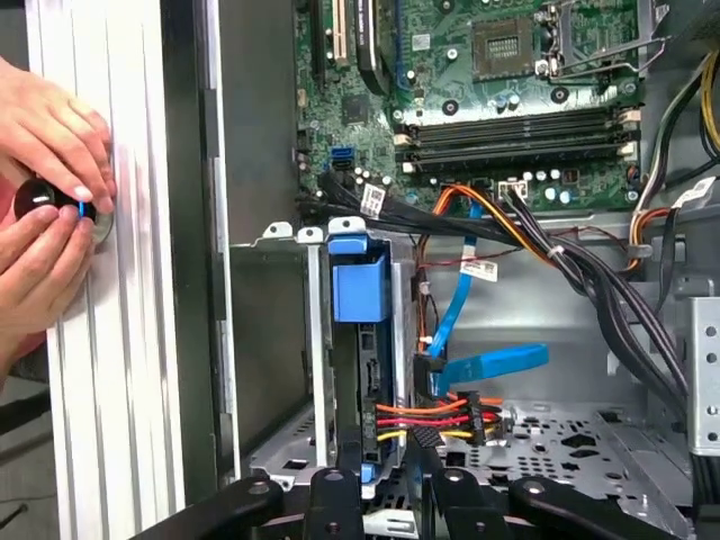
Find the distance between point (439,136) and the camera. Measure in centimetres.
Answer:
It's about 32.4 cm away.
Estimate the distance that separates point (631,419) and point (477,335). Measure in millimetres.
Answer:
Straight line: 121 mm.
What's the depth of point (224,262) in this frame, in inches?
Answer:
It's roughly 8.3 in from the lens.
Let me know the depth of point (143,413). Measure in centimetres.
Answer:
About 42.7 cm from the camera.
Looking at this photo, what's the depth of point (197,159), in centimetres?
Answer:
That's 20.4 cm.
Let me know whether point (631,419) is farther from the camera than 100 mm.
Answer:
Yes.
